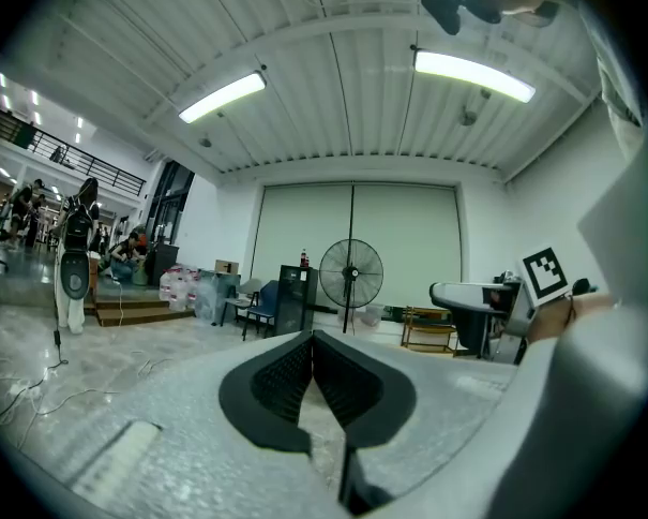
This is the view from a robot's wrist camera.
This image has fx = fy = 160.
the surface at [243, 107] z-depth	1.41 meters
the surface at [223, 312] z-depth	2.20 meters
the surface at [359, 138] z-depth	1.98 meters
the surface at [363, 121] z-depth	1.66 meters
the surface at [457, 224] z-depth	2.20 meters
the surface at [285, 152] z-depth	2.39 meters
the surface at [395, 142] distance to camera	1.93 meters
